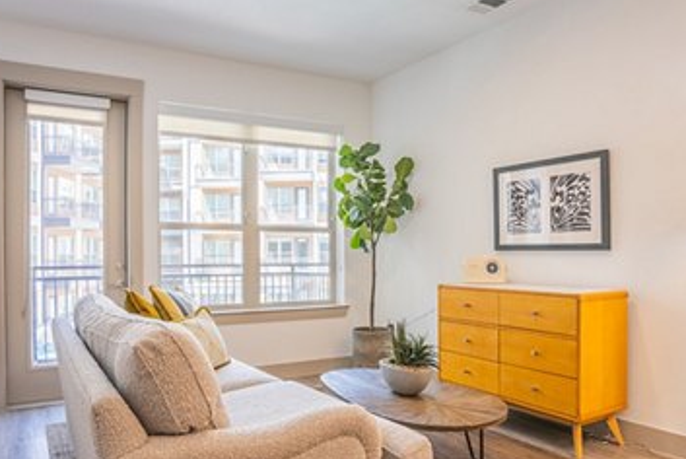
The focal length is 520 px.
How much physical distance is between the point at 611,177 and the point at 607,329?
3.02 feet

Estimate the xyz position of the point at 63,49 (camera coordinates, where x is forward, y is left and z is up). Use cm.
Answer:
(394, 206, 131)

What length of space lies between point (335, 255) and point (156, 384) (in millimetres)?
3908

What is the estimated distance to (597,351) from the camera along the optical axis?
2873 mm

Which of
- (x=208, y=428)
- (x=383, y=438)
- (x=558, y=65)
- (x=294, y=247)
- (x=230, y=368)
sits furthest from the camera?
(x=294, y=247)

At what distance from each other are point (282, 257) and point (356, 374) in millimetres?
2050

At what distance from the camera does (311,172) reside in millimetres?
5177

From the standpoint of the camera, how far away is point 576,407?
9.12ft

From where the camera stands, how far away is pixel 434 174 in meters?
4.57

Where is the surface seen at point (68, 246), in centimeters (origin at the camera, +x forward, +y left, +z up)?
(402, 212, -14)

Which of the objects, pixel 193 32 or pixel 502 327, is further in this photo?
pixel 193 32

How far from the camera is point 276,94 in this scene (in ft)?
15.9

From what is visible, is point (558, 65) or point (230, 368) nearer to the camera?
point (230, 368)

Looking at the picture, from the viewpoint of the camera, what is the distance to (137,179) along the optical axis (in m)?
4.15

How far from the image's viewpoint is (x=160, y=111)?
4323 millimetres

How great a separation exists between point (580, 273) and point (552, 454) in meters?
1.13

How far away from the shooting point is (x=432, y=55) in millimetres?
4611

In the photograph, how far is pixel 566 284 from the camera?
11.2 ft

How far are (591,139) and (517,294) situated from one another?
3.59 ft

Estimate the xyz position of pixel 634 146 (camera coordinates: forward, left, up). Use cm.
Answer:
(311, -169, 47)

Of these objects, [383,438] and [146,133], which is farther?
[146,133]

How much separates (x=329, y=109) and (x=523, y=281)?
2524 mm

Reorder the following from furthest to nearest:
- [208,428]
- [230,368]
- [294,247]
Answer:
[294,247]
[230,368]
[208,428]
